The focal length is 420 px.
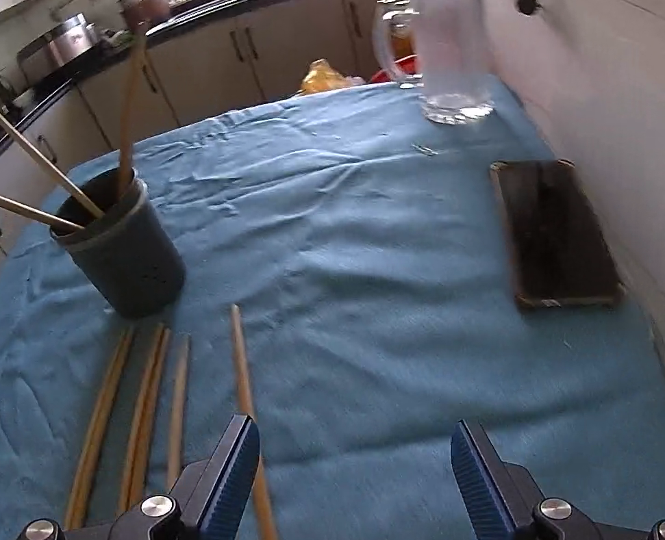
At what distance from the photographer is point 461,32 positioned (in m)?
0.360

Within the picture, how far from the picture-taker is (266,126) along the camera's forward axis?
20.37 inches

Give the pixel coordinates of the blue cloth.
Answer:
(361, 267)

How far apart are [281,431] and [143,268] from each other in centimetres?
16.5

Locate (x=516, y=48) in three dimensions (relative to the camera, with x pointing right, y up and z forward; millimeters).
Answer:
(337, 431, 664)

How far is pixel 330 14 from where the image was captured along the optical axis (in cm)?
124.1

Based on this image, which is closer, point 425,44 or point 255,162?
point 425,44

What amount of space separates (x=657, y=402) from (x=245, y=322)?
277mm

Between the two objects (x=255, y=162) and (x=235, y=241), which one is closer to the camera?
(x=235, y=241)

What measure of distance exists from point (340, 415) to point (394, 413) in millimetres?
31

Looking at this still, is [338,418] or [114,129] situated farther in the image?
[114,129]

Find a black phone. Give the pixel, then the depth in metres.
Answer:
(557, 233), 0.276 metres

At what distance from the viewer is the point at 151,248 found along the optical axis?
0.986 ft

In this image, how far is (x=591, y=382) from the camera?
202mm

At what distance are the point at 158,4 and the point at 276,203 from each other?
1757 mm

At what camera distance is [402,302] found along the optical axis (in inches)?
10.86

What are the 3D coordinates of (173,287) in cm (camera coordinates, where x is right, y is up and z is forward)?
(-13.0, -1.2, 32.9)

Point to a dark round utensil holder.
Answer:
[125,254]

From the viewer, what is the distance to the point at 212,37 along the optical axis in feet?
4.264

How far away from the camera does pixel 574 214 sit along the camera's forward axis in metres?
0.284

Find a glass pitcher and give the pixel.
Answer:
(447, 48)
